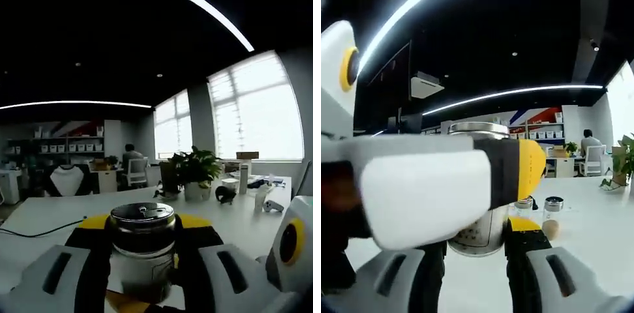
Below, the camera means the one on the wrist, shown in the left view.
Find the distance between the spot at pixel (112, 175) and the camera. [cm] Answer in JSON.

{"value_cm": 278.1}

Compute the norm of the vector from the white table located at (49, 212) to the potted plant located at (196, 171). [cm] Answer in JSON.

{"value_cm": 96.0}

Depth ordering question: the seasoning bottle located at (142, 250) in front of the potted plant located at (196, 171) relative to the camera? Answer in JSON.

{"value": true}

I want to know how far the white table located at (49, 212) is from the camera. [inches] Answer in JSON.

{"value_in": 22.3}

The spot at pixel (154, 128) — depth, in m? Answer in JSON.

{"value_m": 4.484}

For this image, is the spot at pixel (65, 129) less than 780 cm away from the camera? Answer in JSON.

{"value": true}

